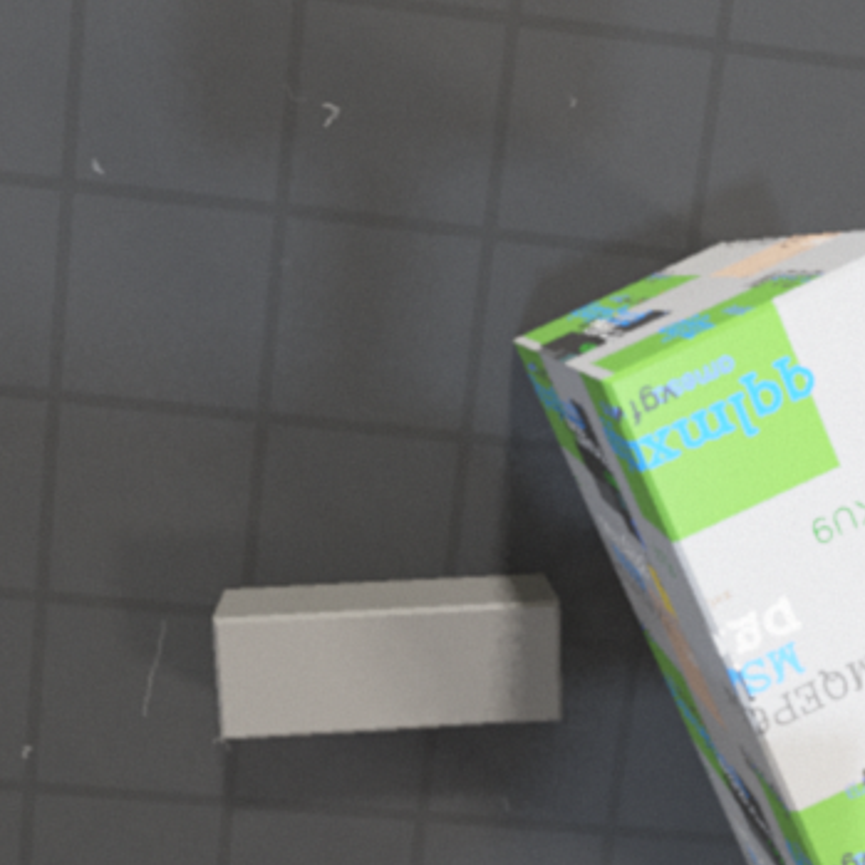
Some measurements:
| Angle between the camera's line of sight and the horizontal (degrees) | 81 degrees |
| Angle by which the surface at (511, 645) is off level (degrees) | 0 degrees |
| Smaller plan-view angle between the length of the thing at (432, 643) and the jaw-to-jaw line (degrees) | 1 degree |
